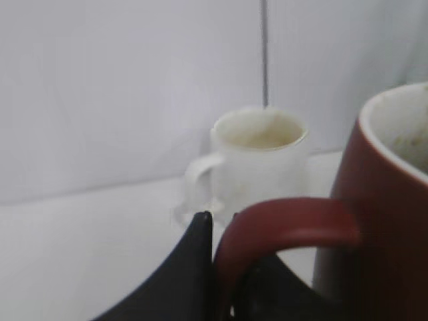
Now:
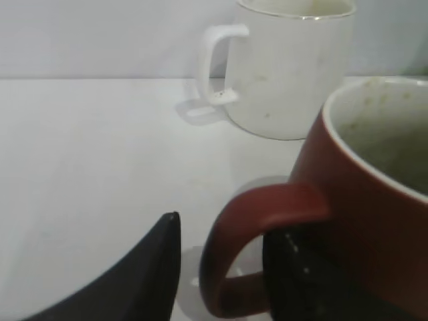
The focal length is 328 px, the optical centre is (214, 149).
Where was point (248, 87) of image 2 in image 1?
[231, 199]
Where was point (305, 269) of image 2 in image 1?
on the gripper
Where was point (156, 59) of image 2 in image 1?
[153, 167]
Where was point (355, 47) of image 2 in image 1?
[319, 131]
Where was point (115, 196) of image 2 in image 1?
out of view
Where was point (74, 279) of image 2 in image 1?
out of view
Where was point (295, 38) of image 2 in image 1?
[260, 166]
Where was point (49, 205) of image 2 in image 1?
out of view
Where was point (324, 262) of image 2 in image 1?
on the gripper
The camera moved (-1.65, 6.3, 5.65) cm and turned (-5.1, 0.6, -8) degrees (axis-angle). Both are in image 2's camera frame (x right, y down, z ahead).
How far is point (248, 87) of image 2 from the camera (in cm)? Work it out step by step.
In image 1: (231, 199)
Lens distortion: small
Without the rotation = (231, 199) rotated by (5.1, -0.6, 8) degrees = (222, 171)
Shift in y = 171 − 87 = 84 px
Pixels from centre = 171 − 149 = 22 px
Depth = (focal length × move down − pixels from centre × move ahead) / shift = (328 × 6.3 − 22 × 5.65) / 84 = (2066.4 − 124.3) / 84 = 1942.1 / 84 = 23.1 cm
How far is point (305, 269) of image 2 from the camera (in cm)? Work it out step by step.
In image 1: it moves with the camera, so can't triangulate
Depth ≈ 8.1 cm
